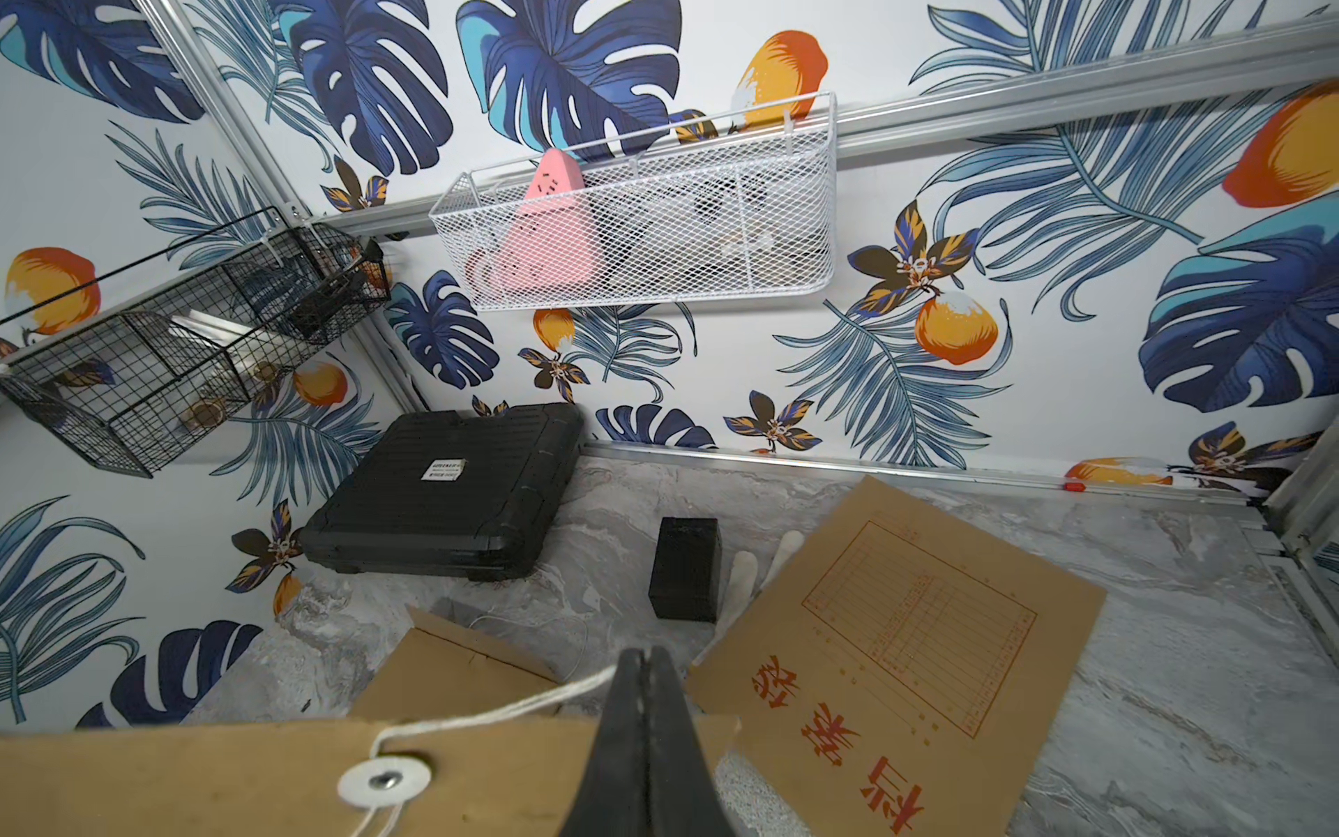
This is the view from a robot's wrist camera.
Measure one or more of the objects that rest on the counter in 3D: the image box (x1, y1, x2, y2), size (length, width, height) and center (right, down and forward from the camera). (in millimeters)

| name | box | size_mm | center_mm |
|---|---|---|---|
| small black box | [649, 517, 722, 622] | [98, 73, 48] | [24, 167, 554] |

